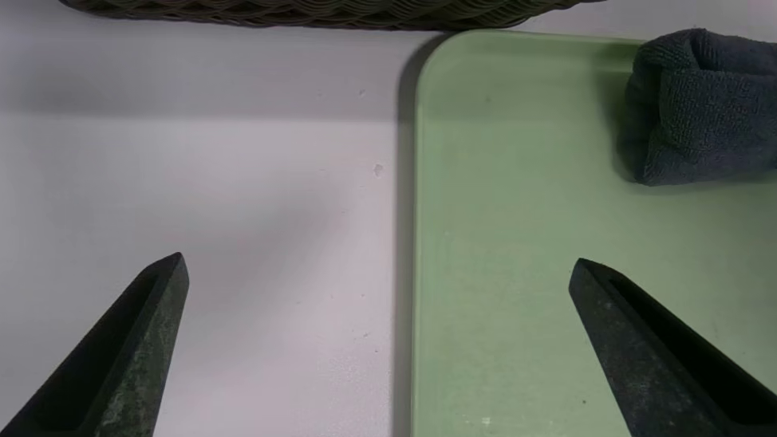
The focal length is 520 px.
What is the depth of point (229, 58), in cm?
25.9
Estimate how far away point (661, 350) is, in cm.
8.8
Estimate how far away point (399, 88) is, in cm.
26.4
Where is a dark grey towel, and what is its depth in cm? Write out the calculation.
Position in the image: (738, 100)
Endpoints: (734, 37), (734, 175)
Apparent size = 175 − 37 = 138 px
Real size ≈ 6.1 cm
Depth = focal length × real size / apparent size = 520 × 6.1 / 138 = 23.0 cm
